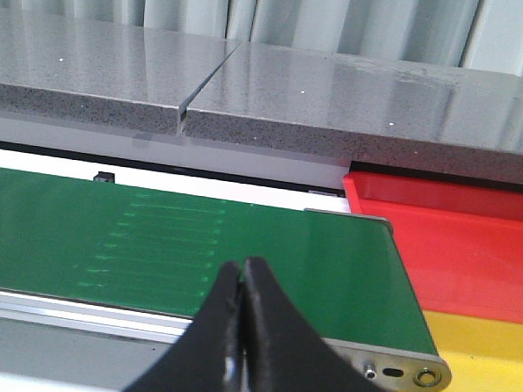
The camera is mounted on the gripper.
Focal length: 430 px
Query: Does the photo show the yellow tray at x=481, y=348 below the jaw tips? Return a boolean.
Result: True
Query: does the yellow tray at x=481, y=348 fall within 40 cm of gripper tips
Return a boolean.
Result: True
